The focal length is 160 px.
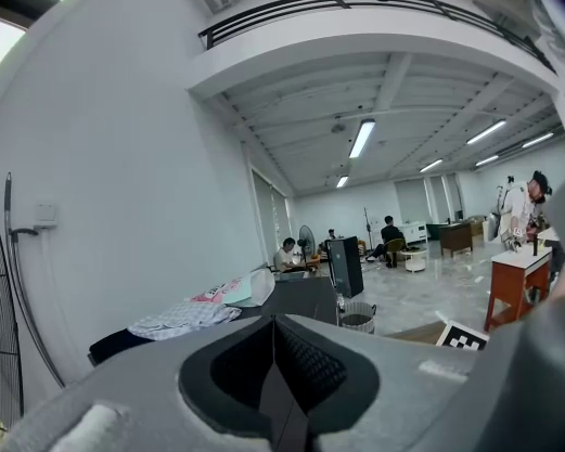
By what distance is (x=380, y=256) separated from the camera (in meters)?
4.573

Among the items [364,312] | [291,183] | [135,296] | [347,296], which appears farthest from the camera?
[291,183]

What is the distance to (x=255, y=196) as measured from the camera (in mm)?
2160

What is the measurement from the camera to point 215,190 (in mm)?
1317

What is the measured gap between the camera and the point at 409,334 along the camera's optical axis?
53.05 inches

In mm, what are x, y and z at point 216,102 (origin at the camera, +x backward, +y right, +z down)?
(-1399, -665, -1283)

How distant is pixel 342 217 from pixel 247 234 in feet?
12.563

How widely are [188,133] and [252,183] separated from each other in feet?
3.806

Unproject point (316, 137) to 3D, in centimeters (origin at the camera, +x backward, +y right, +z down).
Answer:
(-273.2, 60.5, -159.7)

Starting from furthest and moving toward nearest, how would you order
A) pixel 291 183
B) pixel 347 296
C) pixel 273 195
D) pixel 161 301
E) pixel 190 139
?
1. pixel 291 183
2. pixel 273 195
3. pixel 347 296
4. pixel 190 139
5. pixel 161 301

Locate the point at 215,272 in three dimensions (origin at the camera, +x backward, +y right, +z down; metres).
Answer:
(-1.093, -0.483, 0.334)

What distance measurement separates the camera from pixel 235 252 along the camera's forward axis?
1.446 metres

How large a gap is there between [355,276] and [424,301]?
3.921 feet

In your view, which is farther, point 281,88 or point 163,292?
point 281,88

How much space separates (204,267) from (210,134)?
1226 millimetres

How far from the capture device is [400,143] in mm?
3264

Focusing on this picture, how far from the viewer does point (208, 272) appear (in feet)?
3.355

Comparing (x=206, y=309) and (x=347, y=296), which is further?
(x=347, y=296)

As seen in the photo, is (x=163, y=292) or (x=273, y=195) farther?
(x=273, y=195)

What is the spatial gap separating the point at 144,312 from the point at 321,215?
4.832m

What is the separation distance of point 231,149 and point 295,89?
40.96 inches

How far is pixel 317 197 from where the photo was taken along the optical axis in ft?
16.256

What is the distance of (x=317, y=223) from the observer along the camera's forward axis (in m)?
4.976
